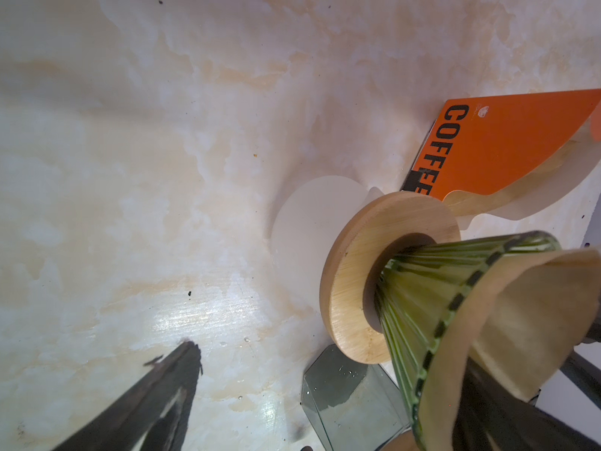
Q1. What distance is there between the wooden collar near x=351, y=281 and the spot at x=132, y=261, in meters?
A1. 0.148

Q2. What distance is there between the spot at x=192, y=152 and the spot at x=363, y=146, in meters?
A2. 0.140

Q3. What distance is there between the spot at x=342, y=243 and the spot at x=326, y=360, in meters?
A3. 0.187

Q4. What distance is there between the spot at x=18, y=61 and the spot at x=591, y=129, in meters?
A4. 0.360

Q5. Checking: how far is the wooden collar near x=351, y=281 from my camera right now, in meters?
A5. 0.128

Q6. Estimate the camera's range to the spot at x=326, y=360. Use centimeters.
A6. 26.6

